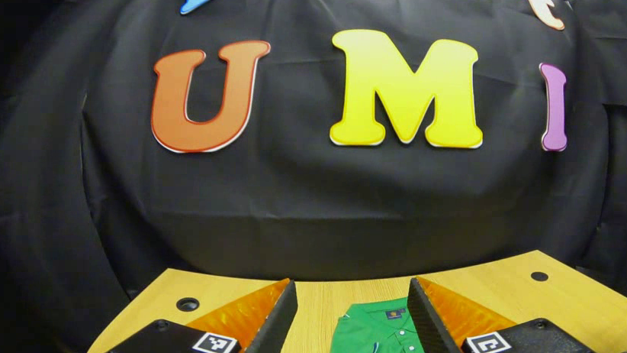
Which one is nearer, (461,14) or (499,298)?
(499,298)

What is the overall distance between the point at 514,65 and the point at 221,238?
86.4 centimetres

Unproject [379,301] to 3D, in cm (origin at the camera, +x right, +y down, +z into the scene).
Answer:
(11.5, 26.6, 39.0)

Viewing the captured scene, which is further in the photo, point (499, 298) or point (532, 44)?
point (532, 44)

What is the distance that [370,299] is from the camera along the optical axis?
0.41 meters

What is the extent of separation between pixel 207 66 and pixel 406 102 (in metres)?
0.45

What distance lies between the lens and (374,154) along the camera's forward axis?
0.45 metres

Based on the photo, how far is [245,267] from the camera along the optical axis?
19.87 inches

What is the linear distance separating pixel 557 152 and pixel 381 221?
545 mm

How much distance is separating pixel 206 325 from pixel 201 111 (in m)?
0.50

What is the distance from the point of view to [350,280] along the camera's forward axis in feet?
1.62

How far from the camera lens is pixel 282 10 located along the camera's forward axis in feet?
1.52

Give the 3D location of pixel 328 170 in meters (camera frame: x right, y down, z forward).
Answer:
(0.028, -0.012, 0.460)

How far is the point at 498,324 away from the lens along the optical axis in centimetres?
6.1

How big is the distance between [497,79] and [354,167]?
17.06 inches

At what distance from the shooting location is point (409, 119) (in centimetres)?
43.9

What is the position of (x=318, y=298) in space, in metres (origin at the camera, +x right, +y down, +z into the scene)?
(0.001, 0.270, 0.426)

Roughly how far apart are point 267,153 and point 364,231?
0.26m

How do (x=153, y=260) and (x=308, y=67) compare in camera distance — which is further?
(x=153, y=260)

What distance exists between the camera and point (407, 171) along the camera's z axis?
1.458 ft

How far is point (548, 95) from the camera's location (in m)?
0.38
